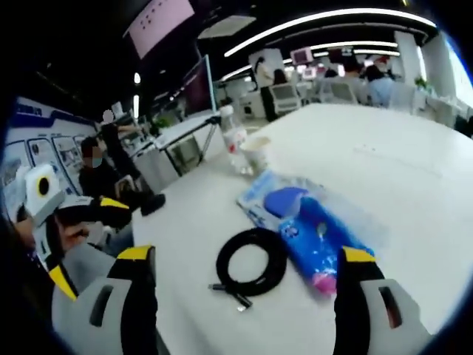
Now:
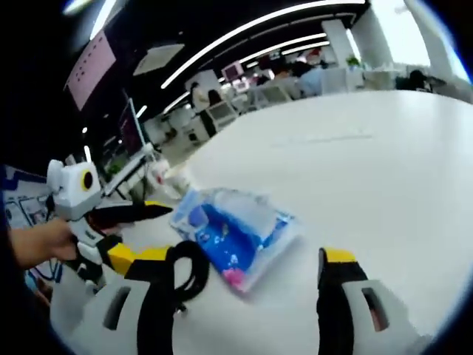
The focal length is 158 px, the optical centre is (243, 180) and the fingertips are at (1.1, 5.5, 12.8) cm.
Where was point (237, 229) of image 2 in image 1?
[344, 236]
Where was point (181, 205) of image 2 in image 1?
[255, 185]
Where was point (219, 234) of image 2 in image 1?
[313, 232]
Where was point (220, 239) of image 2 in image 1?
[313, 239]
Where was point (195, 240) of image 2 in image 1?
[276, 231]
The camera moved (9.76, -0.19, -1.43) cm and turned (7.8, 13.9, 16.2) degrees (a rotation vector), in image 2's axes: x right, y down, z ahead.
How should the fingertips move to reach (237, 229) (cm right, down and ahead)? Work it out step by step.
Same point in image 1: (344, 236)
Lens distortion: too large to triangulate
Depth: about 17.8 cm
Right of the camera: about -0.7 cm
Down from the camera: about 5.8 cm
From the fingertips = (right, down, depth) - fingertips = (-0.7, 5.8, 17.8) - (1.1, 5.5, 12.8) = (-1.8, 0.3, 5.0) cm
Between the fingers? no
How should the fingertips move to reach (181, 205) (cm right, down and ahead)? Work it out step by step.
Same point in image 1: (255, 185)
Lens distortion: too large to triangulate
Depth: about 34.6 cm
Right of the camera: about -14.6 cm
Down from the camera: about 6.0 cm
From the fingertips = (right, down, depth) - fingertips = (-14.6, 6.0, 34.6) - (1.1, 5.5, 12.8) = (-15.7, 0.5, 21.8) cm
Between the fingers? no
